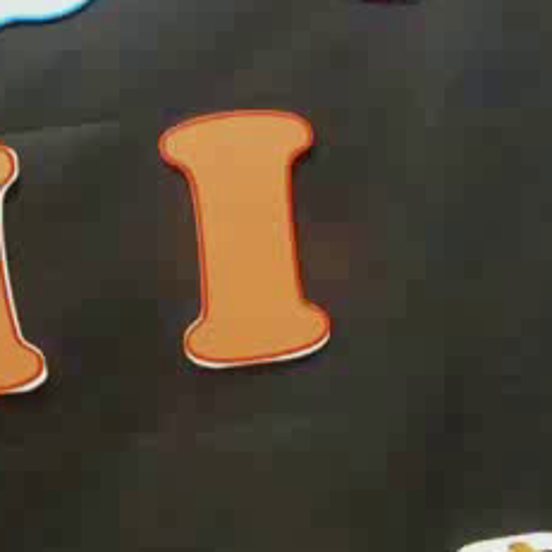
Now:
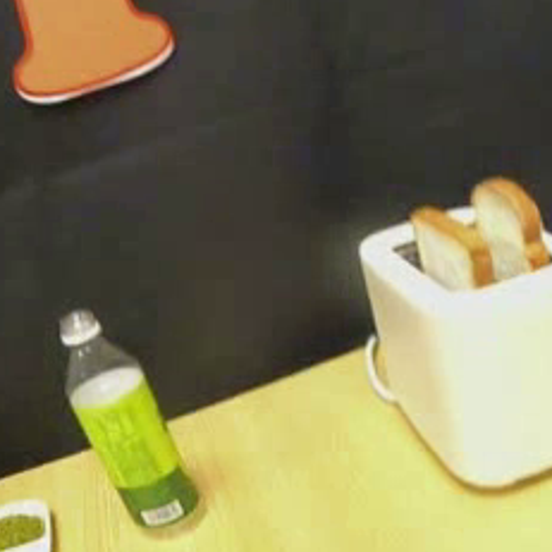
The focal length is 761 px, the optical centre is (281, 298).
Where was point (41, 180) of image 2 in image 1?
[189, 429]
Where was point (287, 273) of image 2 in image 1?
[385, 539]
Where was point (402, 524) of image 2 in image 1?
out of view
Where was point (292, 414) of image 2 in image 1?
out of view
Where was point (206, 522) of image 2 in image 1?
out of view
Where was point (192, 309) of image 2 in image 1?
out of view
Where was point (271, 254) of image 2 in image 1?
[375, 521]
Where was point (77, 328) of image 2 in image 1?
out of view
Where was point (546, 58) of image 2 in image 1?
out of view
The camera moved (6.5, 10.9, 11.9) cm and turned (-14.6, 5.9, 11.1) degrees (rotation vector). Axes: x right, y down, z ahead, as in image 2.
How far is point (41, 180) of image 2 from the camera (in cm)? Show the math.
Match in image 1: (189, 429)
Lens distortion: too large to triangulate
Depth ≈ 73.2 cm
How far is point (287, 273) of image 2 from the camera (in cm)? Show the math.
Match in image 1: (385, 539)
Lens distortion: too large to triangulate
Depth ≈ 82.1 cm
